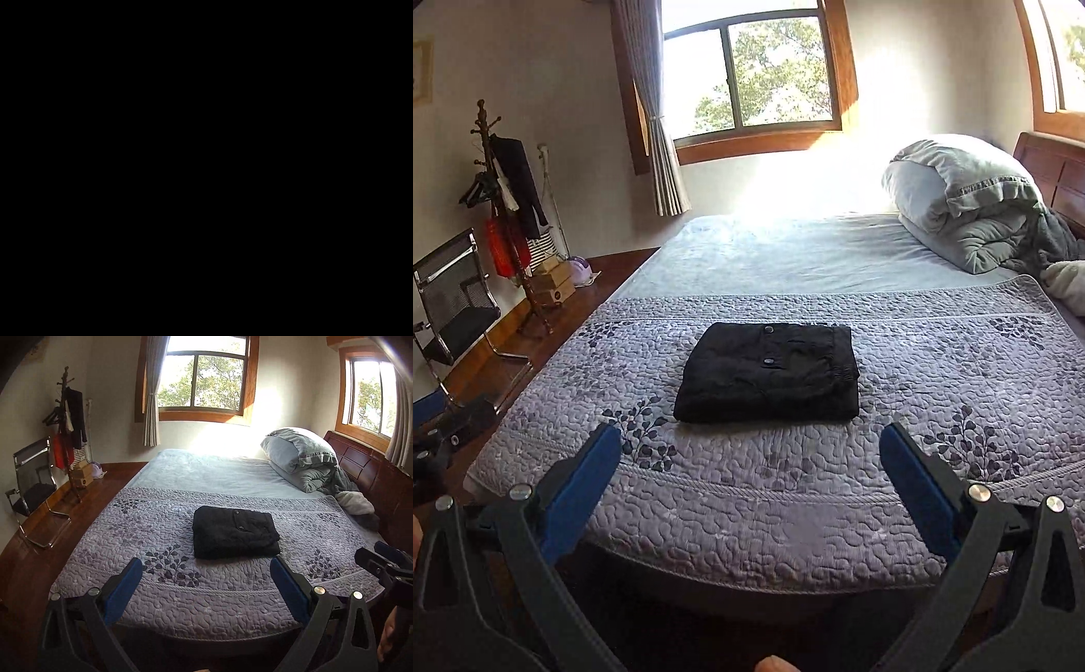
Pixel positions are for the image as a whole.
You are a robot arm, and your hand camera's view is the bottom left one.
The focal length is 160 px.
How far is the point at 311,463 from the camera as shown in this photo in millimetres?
1013

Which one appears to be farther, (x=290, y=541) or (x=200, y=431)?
(x=200, y=431)

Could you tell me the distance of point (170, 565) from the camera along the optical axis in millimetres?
475

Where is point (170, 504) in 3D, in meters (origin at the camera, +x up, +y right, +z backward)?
(0.034, -0.183, -0.795)

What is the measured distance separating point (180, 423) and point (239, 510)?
6.016 feet

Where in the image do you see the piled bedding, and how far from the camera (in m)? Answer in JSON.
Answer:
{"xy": [307, 462], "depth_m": 1.009}

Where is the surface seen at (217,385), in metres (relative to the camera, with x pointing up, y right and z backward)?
(1.776, 0.164, -1.704)

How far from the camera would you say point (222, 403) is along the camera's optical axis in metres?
1.867

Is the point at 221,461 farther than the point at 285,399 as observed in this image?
No

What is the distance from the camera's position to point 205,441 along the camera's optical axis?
208.9 cm

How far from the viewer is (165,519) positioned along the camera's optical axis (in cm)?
67.7

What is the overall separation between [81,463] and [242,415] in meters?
2.426

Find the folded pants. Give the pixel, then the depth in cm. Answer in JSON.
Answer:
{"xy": [235, 532], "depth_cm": 55.3}

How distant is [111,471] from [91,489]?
23.31 inches

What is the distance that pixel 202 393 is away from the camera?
1781 mm

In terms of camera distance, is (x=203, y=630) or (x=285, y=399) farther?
(x=285, y=399)

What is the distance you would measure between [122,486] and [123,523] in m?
1.629

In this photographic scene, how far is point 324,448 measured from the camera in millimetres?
948

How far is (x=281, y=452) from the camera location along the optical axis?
3.938 feet
